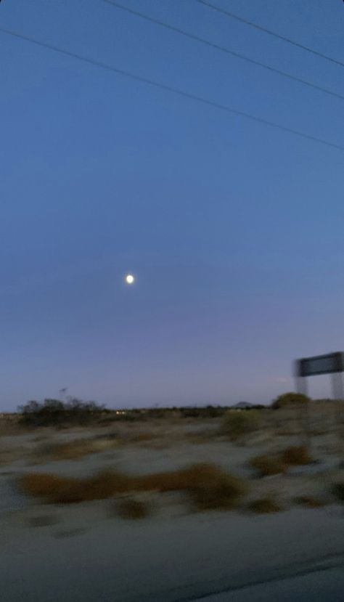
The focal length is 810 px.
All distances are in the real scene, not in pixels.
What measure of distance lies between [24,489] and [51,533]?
3.10 m

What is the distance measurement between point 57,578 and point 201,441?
760 inches

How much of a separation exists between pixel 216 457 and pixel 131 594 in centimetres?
1425

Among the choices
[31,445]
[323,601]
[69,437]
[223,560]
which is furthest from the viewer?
[69,437]

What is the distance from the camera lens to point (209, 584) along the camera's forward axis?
1194 cm

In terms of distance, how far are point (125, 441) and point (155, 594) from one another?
63.7 ft

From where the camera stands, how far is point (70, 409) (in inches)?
2594

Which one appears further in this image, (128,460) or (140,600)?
(128,460)

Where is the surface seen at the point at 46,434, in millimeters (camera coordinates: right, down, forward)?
(-5822, 6174, 37469)

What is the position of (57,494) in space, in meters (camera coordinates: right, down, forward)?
(-2.37, 4.00, 16.78)

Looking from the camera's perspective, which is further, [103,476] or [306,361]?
[306,361]

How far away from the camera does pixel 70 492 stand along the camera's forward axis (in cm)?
1675

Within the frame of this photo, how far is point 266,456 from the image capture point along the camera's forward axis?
24.3 m

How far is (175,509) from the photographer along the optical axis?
16906 mm

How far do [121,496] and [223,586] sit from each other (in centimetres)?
552

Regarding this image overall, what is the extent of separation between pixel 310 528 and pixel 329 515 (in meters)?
1.53

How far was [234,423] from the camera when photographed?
34.4 metres

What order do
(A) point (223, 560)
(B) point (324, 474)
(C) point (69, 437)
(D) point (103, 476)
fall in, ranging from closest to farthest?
1. (A) point (223, 560)
2. (D) point (103, 476)
3. (B) point (324, 474)
4. (C) point (69, 437)

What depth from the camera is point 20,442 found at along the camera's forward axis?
104 ft

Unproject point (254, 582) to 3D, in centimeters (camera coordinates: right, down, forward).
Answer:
(123, 422, 1214)

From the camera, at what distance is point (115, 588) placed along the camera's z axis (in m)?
11.4

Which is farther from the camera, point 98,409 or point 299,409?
point 98,409

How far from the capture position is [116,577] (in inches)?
475
